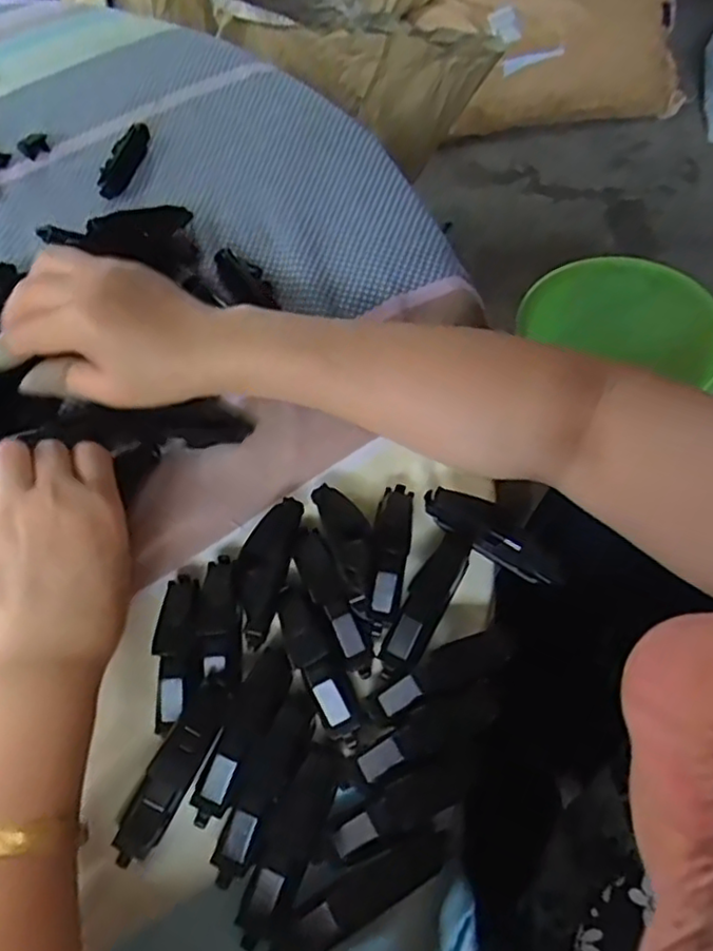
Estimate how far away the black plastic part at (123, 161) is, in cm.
55.1
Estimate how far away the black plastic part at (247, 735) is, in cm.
31.3
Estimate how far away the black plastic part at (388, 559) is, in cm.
35.5
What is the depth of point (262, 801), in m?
0.298
